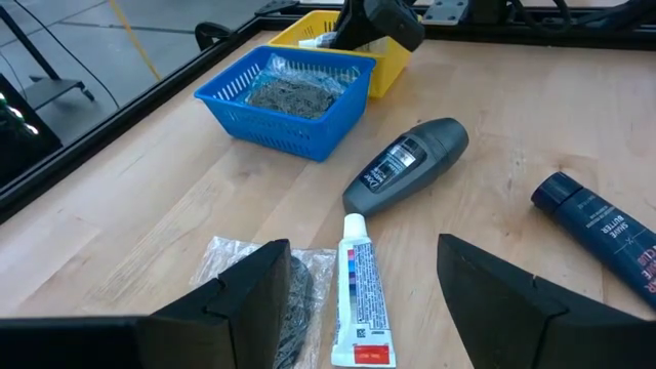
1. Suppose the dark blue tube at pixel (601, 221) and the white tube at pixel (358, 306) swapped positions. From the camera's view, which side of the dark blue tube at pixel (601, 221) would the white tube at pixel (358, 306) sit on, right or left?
Right
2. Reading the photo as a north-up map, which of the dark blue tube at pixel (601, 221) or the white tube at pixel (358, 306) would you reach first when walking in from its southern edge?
The white tube
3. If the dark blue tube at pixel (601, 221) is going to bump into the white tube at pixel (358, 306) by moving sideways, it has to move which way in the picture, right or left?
Left
